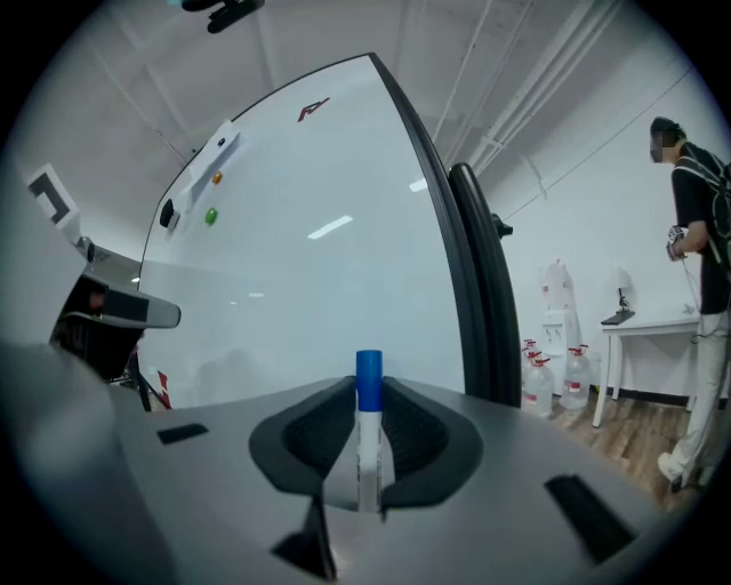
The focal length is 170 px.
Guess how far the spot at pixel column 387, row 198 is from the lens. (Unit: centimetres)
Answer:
14.7 cm.
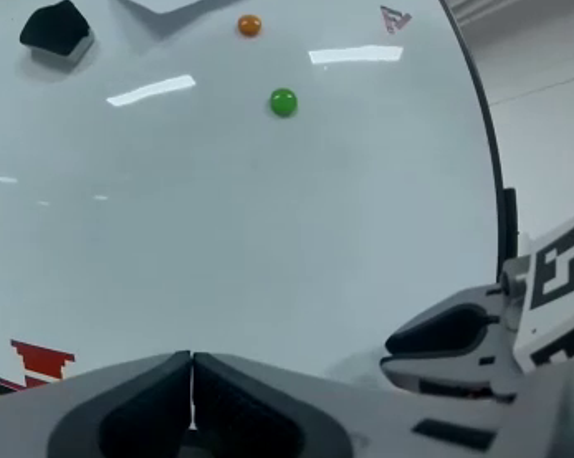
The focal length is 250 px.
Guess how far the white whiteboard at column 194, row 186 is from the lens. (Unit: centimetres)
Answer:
25.1 cm.
